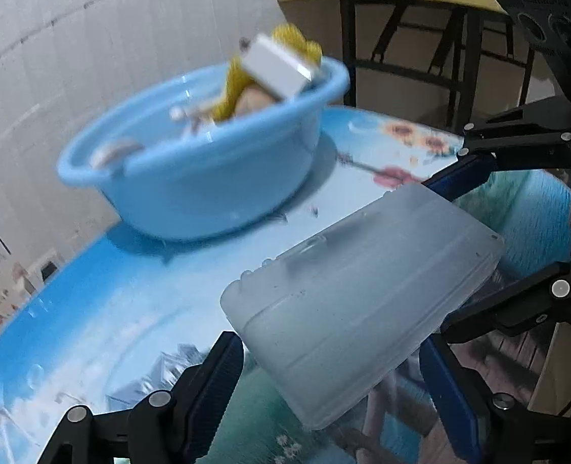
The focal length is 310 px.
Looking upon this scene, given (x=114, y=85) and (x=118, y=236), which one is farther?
(x=114, y=85)

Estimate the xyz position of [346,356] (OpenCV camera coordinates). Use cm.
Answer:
(1.9, 4.0, 9.2)

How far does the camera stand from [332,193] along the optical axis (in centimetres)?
25.8

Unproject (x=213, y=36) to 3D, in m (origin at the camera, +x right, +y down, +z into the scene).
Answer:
(-0.197, -0.489, 0.653)

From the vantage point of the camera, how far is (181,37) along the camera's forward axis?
0.606m

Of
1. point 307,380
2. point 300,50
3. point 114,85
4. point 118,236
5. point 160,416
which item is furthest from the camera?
point 114,85

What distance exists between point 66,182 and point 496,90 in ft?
6.254

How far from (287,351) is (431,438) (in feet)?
0.279

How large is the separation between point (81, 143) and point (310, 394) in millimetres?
287

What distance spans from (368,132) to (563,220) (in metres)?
0.232

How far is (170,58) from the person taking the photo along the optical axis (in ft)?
2.030

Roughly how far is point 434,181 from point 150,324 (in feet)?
0.645

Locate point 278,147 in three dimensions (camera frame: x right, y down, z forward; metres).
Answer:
(-0.005, -0.054, 0.194)

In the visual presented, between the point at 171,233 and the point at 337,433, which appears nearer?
the point at 337,433

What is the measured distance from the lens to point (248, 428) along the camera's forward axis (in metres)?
0.129

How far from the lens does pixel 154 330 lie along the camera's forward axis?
0.607 ft

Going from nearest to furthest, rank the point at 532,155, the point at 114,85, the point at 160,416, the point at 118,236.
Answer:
the point at 160,416 → the point at 532,155 → the point at 118,236 → the point at 114,85

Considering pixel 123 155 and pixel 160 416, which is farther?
pixel 123 155

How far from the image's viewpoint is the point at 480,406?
59 millimetres

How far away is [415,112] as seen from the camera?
1.403 meters

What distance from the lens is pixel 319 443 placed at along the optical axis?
0.387 ft

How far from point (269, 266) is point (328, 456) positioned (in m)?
0.090

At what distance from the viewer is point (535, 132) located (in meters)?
0.124
